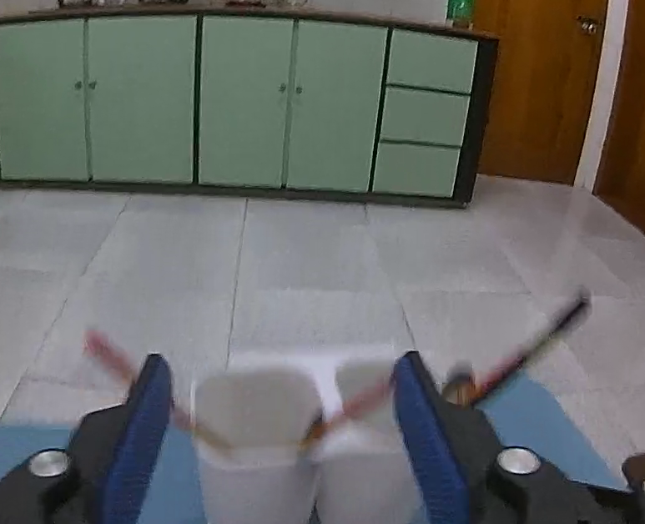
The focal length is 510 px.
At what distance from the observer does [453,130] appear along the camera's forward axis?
2.018m

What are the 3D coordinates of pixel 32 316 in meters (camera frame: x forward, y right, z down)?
(1.248, -0.794, 0.162)

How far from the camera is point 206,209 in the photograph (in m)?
1.967

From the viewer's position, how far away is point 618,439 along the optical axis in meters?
1.067

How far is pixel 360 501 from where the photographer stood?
0.937ft

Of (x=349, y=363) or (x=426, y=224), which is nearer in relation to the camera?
(x=349, y=363)

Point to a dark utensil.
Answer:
[541, 340]

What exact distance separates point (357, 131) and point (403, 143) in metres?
0.199

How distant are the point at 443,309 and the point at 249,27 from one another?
121.8 centimetres

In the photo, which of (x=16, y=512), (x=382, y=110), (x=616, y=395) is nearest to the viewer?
(x=16, y=512)

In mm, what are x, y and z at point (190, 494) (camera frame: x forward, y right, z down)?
(337, -92, 170)

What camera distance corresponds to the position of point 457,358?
1.323 m

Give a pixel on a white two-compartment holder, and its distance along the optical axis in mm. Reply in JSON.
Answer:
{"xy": [283, 490], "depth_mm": 253}

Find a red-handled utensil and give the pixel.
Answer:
(112, 360)

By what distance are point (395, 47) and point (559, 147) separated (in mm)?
1384

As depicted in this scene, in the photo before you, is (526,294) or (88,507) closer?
(88,507)

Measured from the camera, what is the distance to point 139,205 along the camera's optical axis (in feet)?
6.357

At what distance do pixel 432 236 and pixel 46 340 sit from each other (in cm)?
140.8

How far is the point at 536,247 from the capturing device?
1.980 metres

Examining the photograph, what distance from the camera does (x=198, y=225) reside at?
1.831 meters
